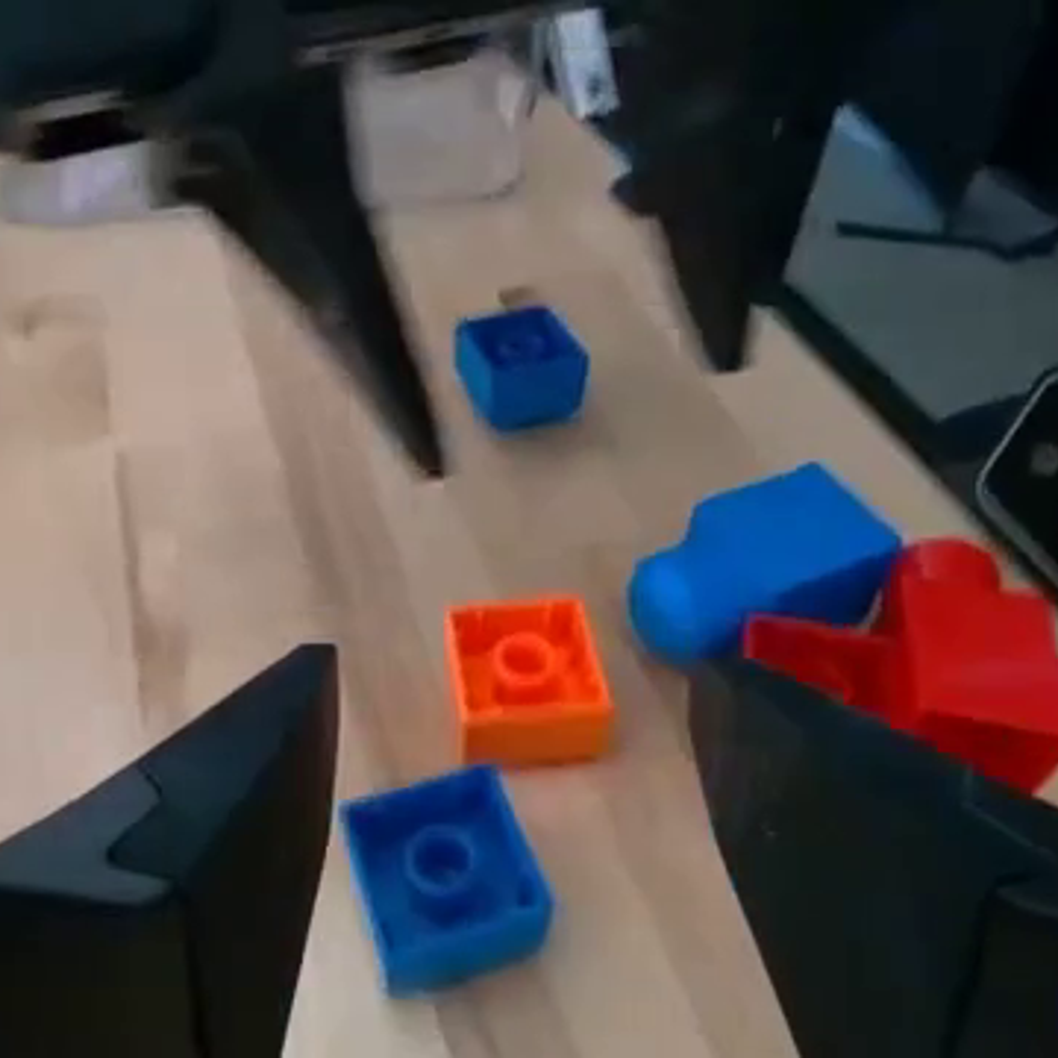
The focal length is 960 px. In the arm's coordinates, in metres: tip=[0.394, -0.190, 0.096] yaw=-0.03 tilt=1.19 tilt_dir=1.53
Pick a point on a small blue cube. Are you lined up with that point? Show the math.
Small blue cube: at (448, 871)
Going straight down, the gripper lands at: (474, 1038)
Gap right in the image ≈ -0.005 m
Gap up in the image ≈ 0.025 m
Image right, in the arm's axes = (cos(yaw), sin(yaw)) = (cos(-0.03), sin(-0.03)) = (1.000, -0.030)
Image up, in the arm's axes = (-sin(yaw), cos(yaw)) = (0.030, 1.000)
Move = gap right × image right + gap up × image up = -0.005 × (1.000, -0.030) + 0.025 × (0.030, 1.000) = (-0.004, 0.025) m
New position = tip + move = (0.394, -0.190) + (-0.004, 0.025) = (0.390, -0.165) m
Distance to move = √((-0.004)² + 0.025²) = 0.025 m
Lined up (within 0.02 m)? 0.025 ≥ 0.02, so no
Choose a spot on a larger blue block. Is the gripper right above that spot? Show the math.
Larger blue block: at (774, 559)
Going straight down, the gripper lands at: (474, 1038)
Gap right in the image ≈ 0.070 m
Gap up in the image ≈ 0.091 m
Image right, in the arm's axes = (cos(yaw), sin(yaw)) = (cos(-0.03), sin(-0.03)) = (1.000, -0.030)
Image up, in the arm's axes = (-sin(yaw), cos(yaw)) = (0.030, 1.000)
Move = gap right × image right + gap up × image up = 0.070 × (1.000, -0.030) + 0.091 × (0.030, 1.000) = (0.073, 0.089) m
New position = tip + move = (0.394, -0.190) + (0.073, 0.089) = (0.467, -0.101) m
Distance to move = √(0.073² + 0.089²) = 0.115 m
Lined up (within 0.02 m)? 0.115 ≥ 0.02, so no
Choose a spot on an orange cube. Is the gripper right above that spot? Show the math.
Orange cube: at (530, 677)
Going straight down, the gripper lands at: (474, 1038)
Gap right in the image ≈ 0.014 m
Gap up in the image ≈ 0.071 m
Image right, in the arm's axes = (cos(yaw), sin(yaw)) = (cos(-0.03), sin(-0.03)) = (1.000, -0.030)
Image up, in the arm's axes = (-sin(yaw), cos(yaw)) = (0.030, 1.000)
Move = gap right × image right + gap up × image up = 0.014 × (1.000, -0.030) + 0.071 × (0.030, 1.000) = (0.016, 0.071) m
New position = tip + move = (0.394, -0.190) + (0.016, 0.071) = (0.410, -0.119) m
Distance to move = √(0.016² + 0.071²) = 0.073 m
Lined up (within 0.02 m)? 0.073 ≥ 0.02, so no
